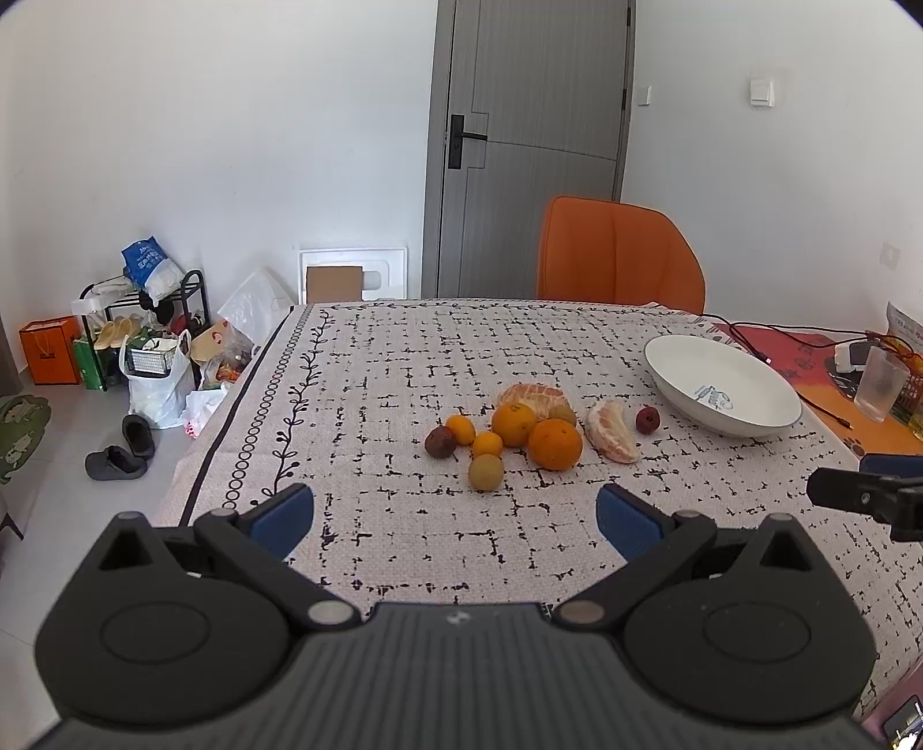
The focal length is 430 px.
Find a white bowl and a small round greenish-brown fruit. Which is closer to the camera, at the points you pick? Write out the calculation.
White bowl: at (728, 392), depth ≈ 44.4 cm
Small round greenish-brown fruit: at (485, 472), depth ≈ 29.9 cm
Depths: 29.9 < 44.4
Closer: small round greenish-brown fruit
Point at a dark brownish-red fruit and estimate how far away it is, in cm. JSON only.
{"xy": [649, 417], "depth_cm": 37.0}
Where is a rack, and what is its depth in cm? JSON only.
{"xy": [194, 282], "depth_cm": 157.6}
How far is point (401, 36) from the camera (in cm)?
127.3
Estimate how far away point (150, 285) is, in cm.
137.8
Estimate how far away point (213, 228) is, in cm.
153.5
